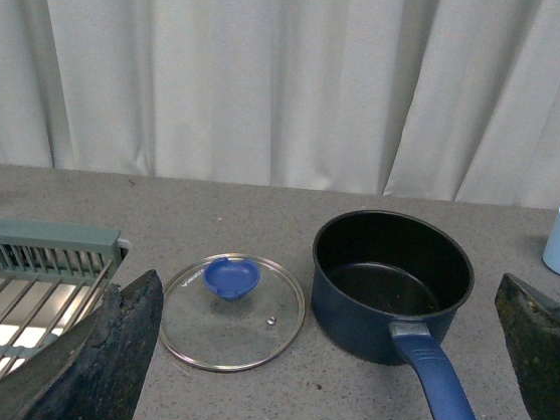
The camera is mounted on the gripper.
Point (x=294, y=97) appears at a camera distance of 0.632 m.
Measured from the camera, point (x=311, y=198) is 0.687 m away.
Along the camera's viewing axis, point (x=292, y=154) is 0.686 m out.
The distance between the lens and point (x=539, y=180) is 0.672 m.
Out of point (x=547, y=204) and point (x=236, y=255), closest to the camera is point (x=236, y=255).
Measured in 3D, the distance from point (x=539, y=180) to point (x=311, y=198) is 0.392 m.
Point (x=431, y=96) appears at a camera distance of 0.588 m.
